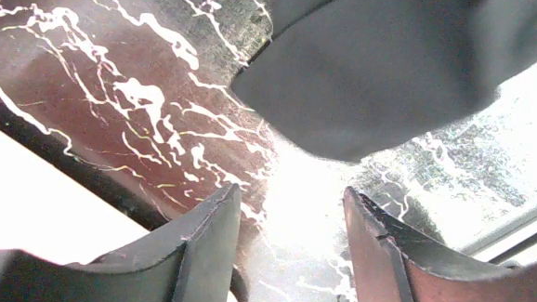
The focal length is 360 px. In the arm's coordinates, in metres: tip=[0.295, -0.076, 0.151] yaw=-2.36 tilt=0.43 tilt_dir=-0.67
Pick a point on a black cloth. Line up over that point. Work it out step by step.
Black cloth: pixel (403, 19)
Going straight down, the gripper lands at: (304, 93)
Offset right in the image ≈ 0.068 m
Offset up in the image ≈ 0.055 m
Image right, in the arm's axes = (cos(yaw), sin(yaw)) = (cos(-2.36), sin(-2.36)) = (-0.710, -0.704)
Image up, in the arm's axes = (-sin(yaw), cos(yaw)) = (0.704, -0.710)
Move = offset right × image right + offset up × image up = 0.068 × (-0.710, -0.704) + 0.055 × (0.704, -0.710) = (-0.010, -0.087) m
Target = tip + move = (0.295, -0.076) + (-0.010, -0.087) = (0.285, -0.163) m
Length of the move = √((-0.010)² + (-0.087)²) = 0.088 m
Lined up before moving (within 0.02 m)? 0.088 ≥ 0.02, so no
